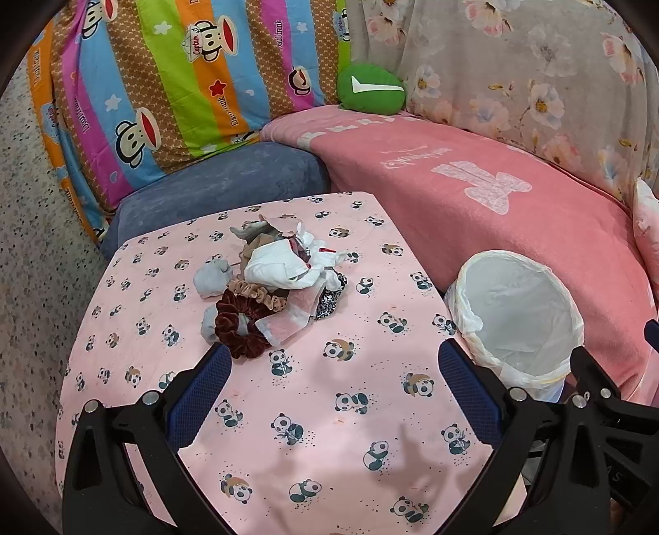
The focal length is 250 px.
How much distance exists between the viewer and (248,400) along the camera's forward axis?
0.805 feet

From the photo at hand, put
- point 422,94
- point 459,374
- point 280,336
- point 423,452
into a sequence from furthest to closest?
point 422,94
point 280,336
point 423,452
point 459,374

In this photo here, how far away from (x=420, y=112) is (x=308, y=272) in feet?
3.920

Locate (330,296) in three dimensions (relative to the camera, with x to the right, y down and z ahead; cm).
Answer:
(-0.6, 3.3, 31.5)

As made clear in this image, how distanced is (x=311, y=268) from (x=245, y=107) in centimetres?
93.1

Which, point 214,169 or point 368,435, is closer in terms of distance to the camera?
point 368,435

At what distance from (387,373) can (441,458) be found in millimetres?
118

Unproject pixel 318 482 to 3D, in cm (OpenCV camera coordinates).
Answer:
(-1.6, 20.6, 18.1)

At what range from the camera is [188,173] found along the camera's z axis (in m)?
0.803

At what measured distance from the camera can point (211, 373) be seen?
89 mm

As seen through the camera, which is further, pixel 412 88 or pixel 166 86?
pixel 412 88

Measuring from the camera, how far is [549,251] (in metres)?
0.342

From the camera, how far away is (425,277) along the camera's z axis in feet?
1.209

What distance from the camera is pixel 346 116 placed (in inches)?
39.05

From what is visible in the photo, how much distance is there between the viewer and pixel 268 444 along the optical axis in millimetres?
210

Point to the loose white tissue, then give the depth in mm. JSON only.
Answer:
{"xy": [284, 264], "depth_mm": 271}

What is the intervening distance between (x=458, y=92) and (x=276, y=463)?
1.304 metres

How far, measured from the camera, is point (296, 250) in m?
0.333
